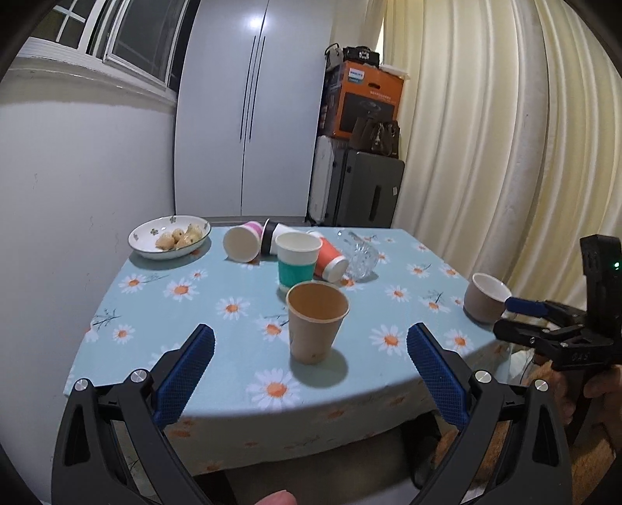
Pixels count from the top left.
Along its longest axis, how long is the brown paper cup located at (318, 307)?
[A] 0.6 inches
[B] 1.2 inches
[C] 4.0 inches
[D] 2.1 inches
C

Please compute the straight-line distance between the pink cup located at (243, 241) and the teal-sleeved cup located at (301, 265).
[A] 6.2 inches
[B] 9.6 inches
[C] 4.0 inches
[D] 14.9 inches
A

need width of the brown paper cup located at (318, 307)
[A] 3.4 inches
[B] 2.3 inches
B

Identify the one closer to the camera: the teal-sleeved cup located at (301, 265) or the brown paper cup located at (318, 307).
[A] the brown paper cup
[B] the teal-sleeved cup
A

